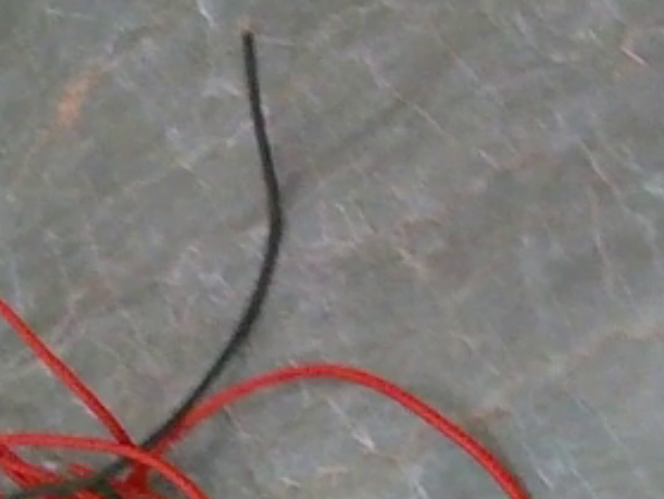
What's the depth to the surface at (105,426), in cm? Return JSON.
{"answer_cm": 28.2}

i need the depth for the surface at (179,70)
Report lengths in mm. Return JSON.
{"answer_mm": 306}

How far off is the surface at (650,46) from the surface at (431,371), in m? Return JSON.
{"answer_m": 0.097}

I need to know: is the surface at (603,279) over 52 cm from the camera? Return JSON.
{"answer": false}

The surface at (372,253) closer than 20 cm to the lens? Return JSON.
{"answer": false}

